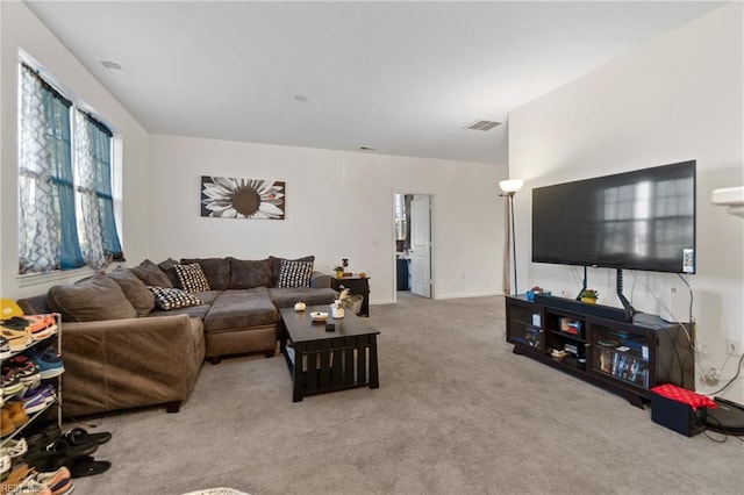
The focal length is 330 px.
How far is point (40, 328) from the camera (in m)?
1.68
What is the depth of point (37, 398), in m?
1.61
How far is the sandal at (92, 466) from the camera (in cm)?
158.6
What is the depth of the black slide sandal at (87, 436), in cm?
182.2
